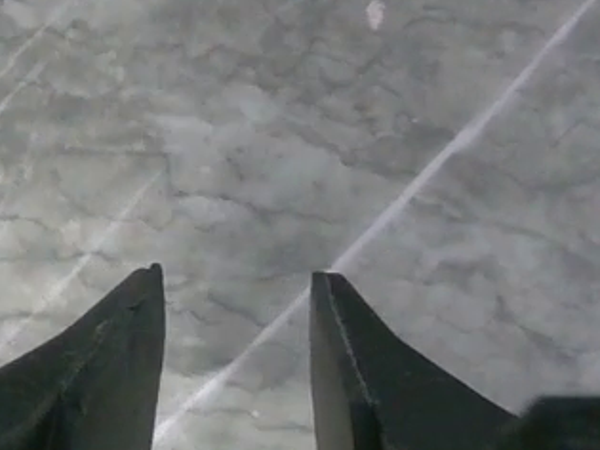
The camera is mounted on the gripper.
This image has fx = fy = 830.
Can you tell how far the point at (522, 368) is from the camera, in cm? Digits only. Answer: 20.2
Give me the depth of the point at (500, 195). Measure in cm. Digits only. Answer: 18.9
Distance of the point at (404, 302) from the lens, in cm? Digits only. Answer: 19.1
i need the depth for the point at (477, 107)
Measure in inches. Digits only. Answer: 7.2
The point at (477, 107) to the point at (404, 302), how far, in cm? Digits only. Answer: 4.7
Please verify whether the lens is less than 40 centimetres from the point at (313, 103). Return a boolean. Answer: true
